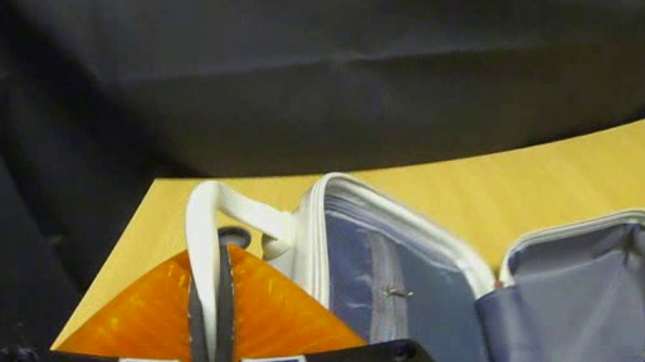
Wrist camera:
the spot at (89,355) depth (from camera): 0.070 metres
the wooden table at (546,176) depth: 0.504 metres
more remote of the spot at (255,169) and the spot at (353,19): the spot at (255,169)
